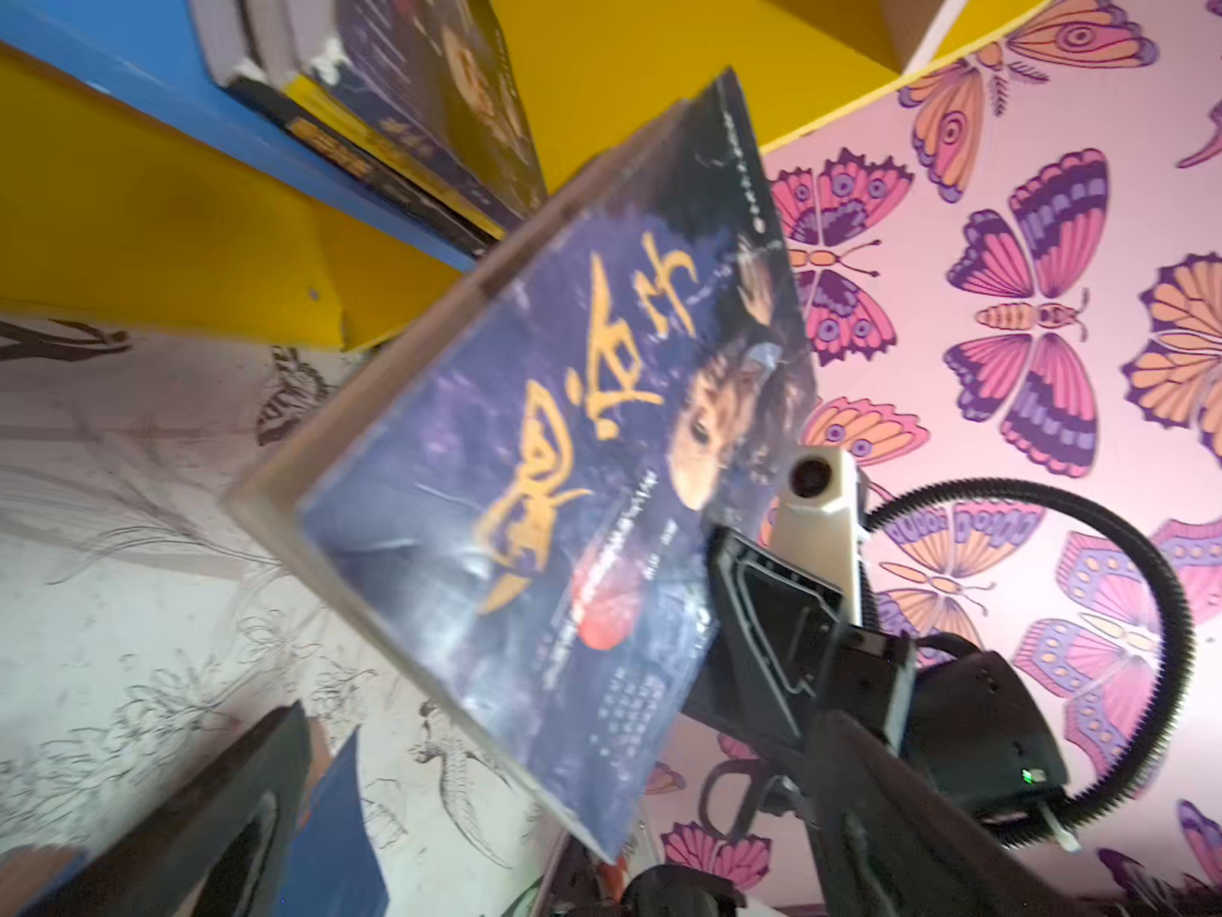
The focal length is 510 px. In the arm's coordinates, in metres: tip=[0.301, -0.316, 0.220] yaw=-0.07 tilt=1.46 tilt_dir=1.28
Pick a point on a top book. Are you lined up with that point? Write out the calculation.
Top book: at (501, 494)
Spot straight below the gripper: (20, 862)
Error right in the picture ≈ -0.024 m (as if seen from straight overhead; perspective puts the point's pixel right of the landing spot)
Error up in the picture ≈ 0.039 m
Picture right, in the arm's axes = (cos(yaw), sin(yaw)) = (cos(-0.07), sin(-0.07)) = (0.998, -0.070)
Picture up, in the arm's axes = (-sin(yaw), cos(yaw)) = (0.070, 0.998)
Move = error right × picture right + error up × picture up = -0.024 × (0.998, -0.070) + 0.039 × (0.070, 0.998) = (-0.021, 0.041) m
New position = tip + move = (0.301, -0.316) + (-0.021, 0.041) = (0.280, -0.275) m
Distance to move = √((-0.021)² + 0.041²) = 0.046 m
Lined up (within 0.02 m)? 0.046 ≥ 0.02, so no
